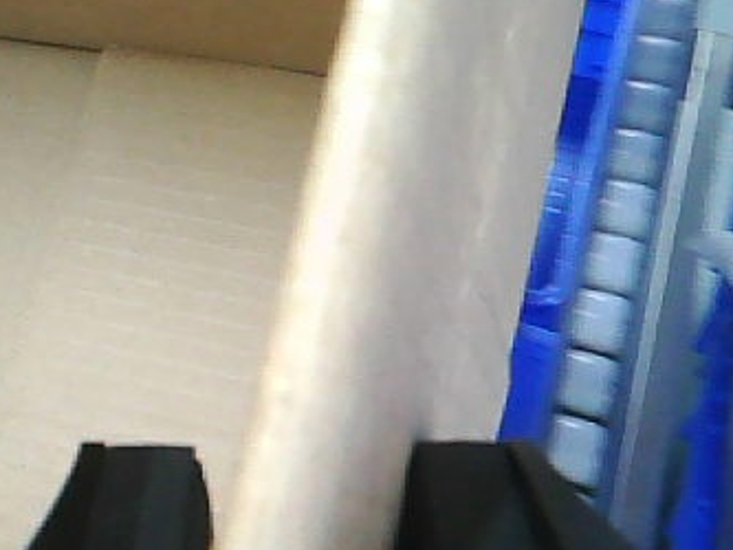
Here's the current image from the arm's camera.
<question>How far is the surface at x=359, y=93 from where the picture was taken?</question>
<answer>Roughly 9.1 cm.</answer>
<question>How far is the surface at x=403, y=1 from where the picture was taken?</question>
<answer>Roughly 9.4 cm.</answer>
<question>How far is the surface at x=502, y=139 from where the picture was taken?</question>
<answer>Roughly 15.1 cm.</answer>
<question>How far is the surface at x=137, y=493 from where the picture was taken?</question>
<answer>Roughly 10.2 cm.</answer>
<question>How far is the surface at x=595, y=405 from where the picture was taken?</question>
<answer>Roughly 48.7 cm.</answer>
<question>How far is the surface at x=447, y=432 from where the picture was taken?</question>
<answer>Roughly 13.8 cm.</answer>
